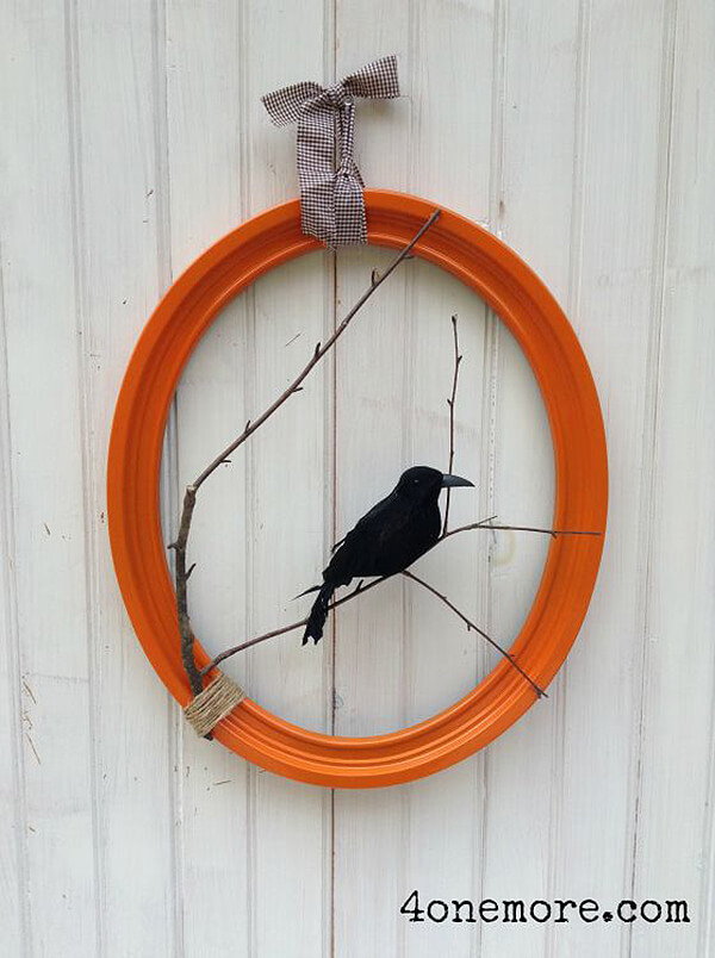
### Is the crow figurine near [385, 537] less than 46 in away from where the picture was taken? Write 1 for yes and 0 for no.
1

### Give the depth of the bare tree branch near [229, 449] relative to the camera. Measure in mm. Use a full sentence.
Measured from the camera, the bare tree branch near [229, 449] is 841 mm away.

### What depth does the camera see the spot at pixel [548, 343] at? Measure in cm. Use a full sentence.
Looking through the camera, the spot at pixel [548, 343] is about 89.0 cm away.

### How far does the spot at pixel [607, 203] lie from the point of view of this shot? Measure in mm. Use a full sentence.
In this image, the depth of the spot at pixel [607, 203] is roughly 907 mm.

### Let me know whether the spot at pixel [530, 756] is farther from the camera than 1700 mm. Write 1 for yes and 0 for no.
0

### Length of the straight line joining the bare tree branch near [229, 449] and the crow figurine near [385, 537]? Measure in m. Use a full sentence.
The direct distance between the bare tree branch near [229, 449] and the crow figurine near [385, 537] works out to 0.145 m.

